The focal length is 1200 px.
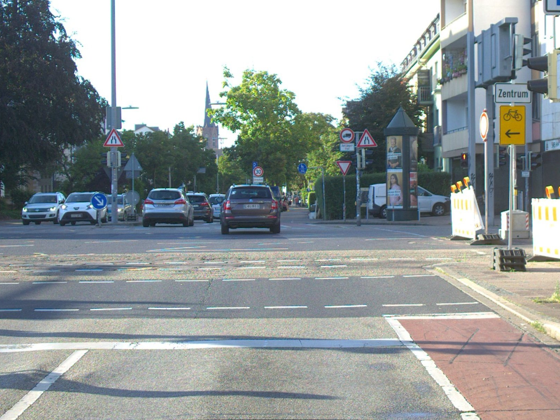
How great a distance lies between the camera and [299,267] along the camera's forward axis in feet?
67.1

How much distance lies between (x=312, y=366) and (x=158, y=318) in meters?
3.65

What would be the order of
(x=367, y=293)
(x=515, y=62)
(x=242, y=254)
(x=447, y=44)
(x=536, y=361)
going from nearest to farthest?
(x=536, y=361) < (x=367, y=293) < (x=242, y=254) < (x=515, y=62) < (x=447, y=44)

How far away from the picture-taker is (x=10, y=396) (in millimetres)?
8499

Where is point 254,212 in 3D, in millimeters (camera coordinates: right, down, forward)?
(-711, 88, 33943)

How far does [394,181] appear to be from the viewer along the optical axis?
62266 mm

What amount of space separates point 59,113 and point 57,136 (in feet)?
6.83

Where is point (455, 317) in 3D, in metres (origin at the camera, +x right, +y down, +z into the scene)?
(1.96, 1.19, 13.40)

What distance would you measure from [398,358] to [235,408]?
2689 mm

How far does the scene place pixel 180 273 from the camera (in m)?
19.3

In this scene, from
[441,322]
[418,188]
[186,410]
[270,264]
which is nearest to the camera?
[186,410]

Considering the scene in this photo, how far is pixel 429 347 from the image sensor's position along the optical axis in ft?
36.7

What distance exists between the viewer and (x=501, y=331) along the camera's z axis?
1221 cm

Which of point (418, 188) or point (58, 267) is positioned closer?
point (58, 267)

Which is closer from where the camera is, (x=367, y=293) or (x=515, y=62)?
(x=367, y=293)

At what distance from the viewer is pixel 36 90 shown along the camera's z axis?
258ft

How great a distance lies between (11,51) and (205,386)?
71.9m

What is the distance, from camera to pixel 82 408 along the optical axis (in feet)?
26.8

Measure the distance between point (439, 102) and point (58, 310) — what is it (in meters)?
64.3

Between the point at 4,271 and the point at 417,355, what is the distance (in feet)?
38.1

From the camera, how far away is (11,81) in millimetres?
77472

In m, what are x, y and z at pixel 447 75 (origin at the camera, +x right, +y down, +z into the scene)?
(9.37, -7.48, 66.89)

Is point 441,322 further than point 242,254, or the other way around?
point 242,254
